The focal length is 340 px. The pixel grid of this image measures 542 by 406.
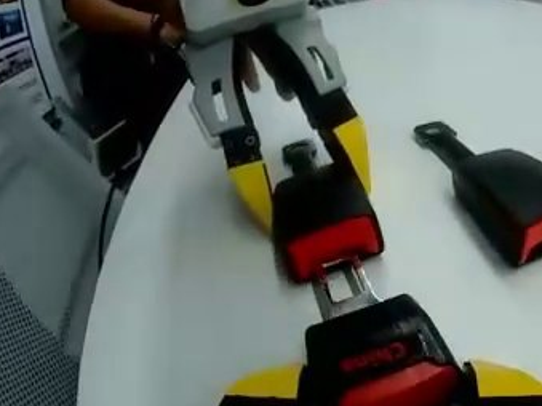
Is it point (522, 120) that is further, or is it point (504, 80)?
point (504, 80)

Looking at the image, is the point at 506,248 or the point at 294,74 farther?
the point at 294,74

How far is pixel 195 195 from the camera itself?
288 millimetres

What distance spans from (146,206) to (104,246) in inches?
2.17

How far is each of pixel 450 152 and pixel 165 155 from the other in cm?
31.7

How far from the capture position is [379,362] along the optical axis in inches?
3.91

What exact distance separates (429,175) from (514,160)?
0.07m

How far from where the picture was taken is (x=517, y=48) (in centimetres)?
35.9

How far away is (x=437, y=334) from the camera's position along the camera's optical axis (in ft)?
0.34

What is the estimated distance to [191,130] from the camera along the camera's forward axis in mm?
440

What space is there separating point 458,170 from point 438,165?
0.159 ft

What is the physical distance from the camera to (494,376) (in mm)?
74

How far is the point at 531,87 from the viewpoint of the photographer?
10.45 inches

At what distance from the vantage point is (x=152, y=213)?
0.29 metres

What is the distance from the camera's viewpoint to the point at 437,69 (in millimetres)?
361

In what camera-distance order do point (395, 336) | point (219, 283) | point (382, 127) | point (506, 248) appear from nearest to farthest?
point (395, 336)
point (506, 248)
point (219, 283)
point (382, 127)

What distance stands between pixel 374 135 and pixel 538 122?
5.79 inches

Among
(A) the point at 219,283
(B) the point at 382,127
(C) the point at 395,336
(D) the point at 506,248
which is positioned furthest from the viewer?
(B) the point at 382,127

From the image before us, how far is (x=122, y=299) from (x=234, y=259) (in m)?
0.09

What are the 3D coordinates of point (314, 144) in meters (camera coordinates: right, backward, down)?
(0.034, -0.275, -0.048)

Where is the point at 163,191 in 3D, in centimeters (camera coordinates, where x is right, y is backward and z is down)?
(-10.6, -32.0, -1.2)

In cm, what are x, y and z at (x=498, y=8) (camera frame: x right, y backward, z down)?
(54.8, -63.8, -54.1)

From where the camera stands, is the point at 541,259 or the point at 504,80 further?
the point at 504,80
